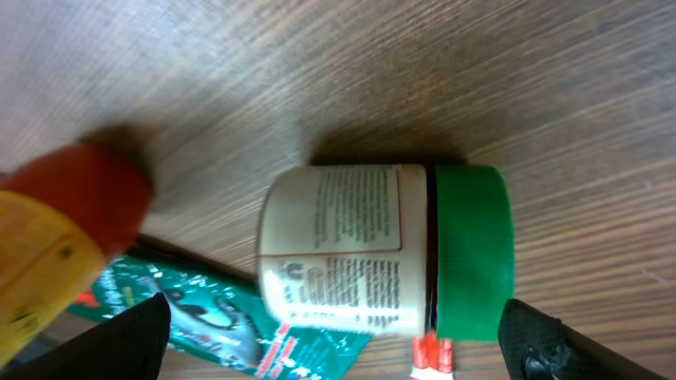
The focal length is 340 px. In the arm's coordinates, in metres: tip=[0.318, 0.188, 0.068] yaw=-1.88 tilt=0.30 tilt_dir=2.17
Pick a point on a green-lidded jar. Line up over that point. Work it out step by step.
Green-lidded jar: at (386, 239)
Going straight down, the gripper lands at: (350, 240)
Error right in the picture ≈ 0.011 m
Error up in the picture ≈ 0.000 m
Picture right, in the arm's axes = (cos(yaw), sin(yaw)) = (cos(-1.88), sin(-1.88)) = (-0.304, -0.953)
Picture up, in the arm's axes = (-sin(yaw), cos(yaw)) = (0.953, -0.304)
Move = error right × picture right + error up × picture up = 0.011 × (-0.304, -0.953) + 0.000 × (0.953, -0.304) = (-0.003, -0.010) m
Goal = tip + move = (0.318, 0.188) + (-0.003, -0.010) = (0.315, 0.178) m
Length of the move = √((-0.003)² + (-0.010)²) = 0.010 m
Lined up before moving (within 0.02 m)? 0.010 < 0.02, so yes
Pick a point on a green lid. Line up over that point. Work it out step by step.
Green lid: at (475, 285)
Going straight down, the gripper lands at: (350, 240)
Error right in the picture ≈ 0.043 m
Error up in the picture ≈ -0.009 m
Picture right, in the arm's axes = (cos(yaw), sin(yaw)) = (cos(-1.88), sin(-1.88)) = (-0.304, -0.953)
Picture up, in the arm's axes = (-sin(yaw), cos(yaw)) = (0.953, -0.304)
Move = error right × picture right + error up × picture up = 0.043 × (-0.304, -0.953) + (-0.009) × (0.953, -0.304) = (-0.022, -0.038) m
Goal = tip + move = (0.318, 0.188) + (-0.022, -0.038) = (0.296, 0.150) m
Length of the move = √((-0.022)² + (-0.038)²) = 0.044 m
Lined up before moving (within 0.02 m)? 0.044 ≥ 0.02, so no
